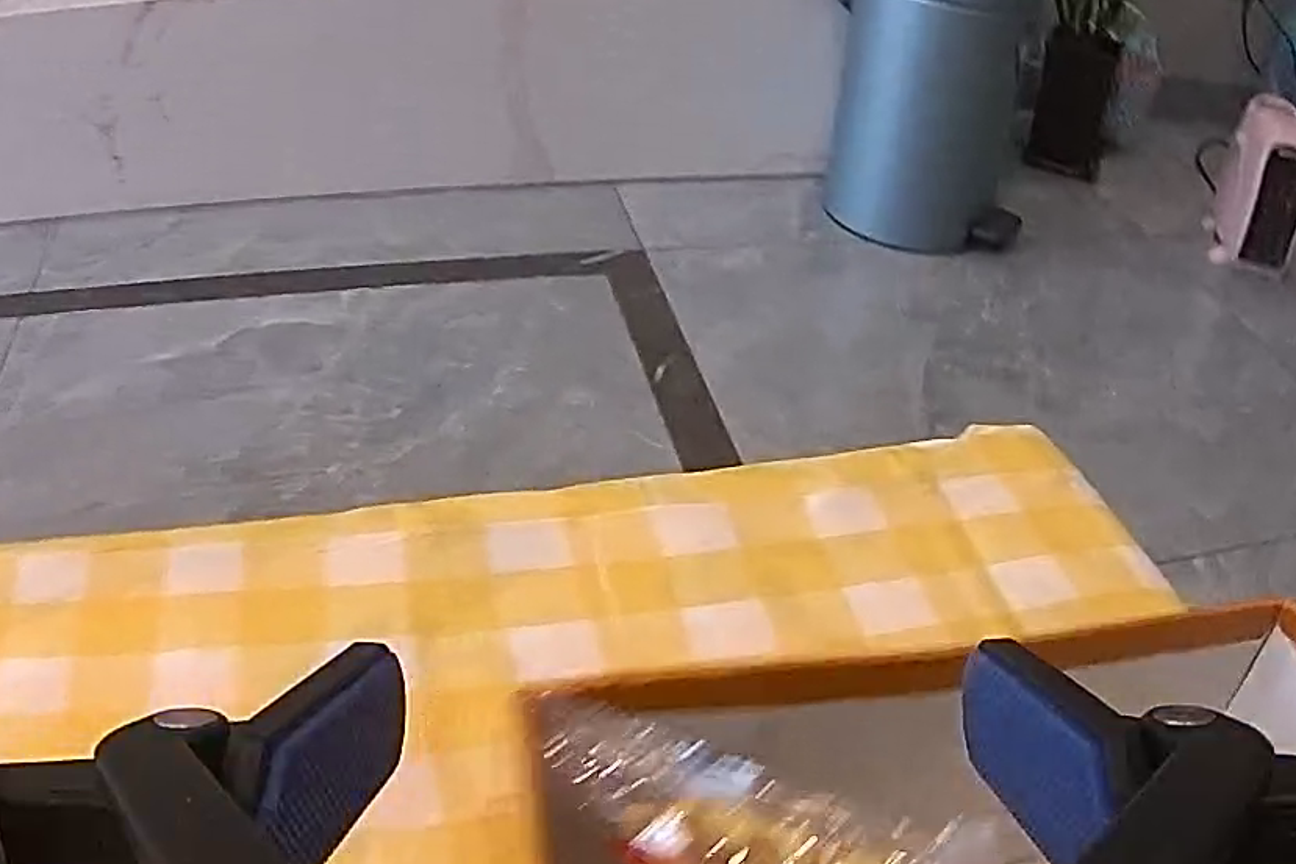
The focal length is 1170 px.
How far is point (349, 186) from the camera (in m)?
1.51
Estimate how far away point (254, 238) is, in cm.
141.7
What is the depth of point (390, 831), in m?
0.33
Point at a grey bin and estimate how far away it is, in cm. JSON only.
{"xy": [940, 7], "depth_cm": 136.3}
